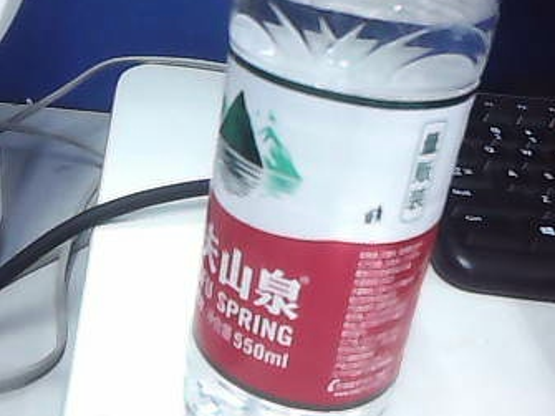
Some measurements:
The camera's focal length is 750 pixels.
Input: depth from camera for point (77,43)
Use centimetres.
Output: 52.1 cm
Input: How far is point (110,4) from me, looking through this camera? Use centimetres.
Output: 50.7 cm
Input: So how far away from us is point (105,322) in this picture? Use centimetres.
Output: 27.2 cm
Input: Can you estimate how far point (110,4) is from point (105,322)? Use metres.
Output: 0.303 m
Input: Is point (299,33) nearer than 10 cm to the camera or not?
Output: nope
